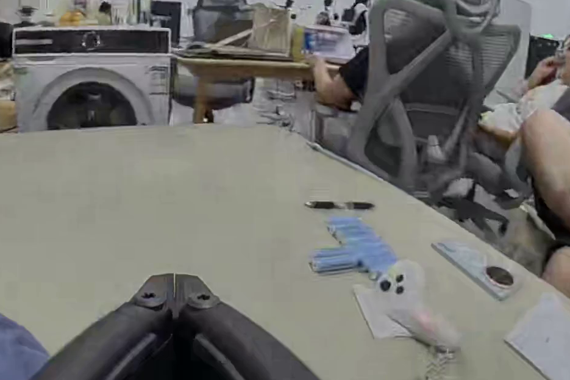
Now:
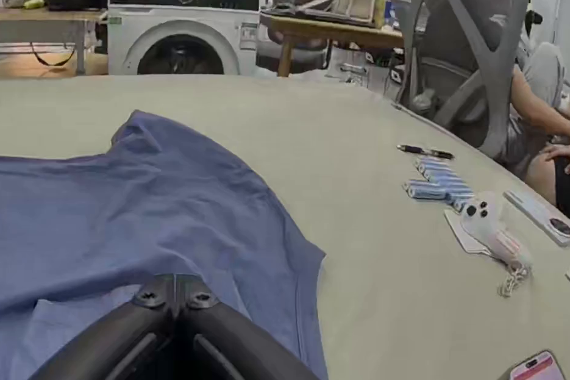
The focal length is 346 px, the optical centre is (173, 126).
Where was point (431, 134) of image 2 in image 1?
[348, 180]
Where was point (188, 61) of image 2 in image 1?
[103, 106]
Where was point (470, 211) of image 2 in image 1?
[384, 286]
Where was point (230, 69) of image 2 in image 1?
[142, 115]
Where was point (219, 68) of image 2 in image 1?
[131, 115]
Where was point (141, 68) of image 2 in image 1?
[51, 119]
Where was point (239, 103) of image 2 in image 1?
[135, 164]
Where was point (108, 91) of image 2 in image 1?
[2, 155]
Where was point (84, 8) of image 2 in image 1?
out of view
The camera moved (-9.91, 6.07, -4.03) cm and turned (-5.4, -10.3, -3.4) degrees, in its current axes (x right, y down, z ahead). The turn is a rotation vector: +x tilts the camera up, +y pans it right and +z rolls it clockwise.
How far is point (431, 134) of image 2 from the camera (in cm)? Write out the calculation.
Match in image 1: (348, 180)
Lens distortion: too large to triangulate
Estimated depth ≈ 64.0 cm
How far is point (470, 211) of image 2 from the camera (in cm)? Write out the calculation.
Match in image 1: (384, 286)
Lens distortion: too large to triangulate
Estimated depth ≈ 33.3 cm
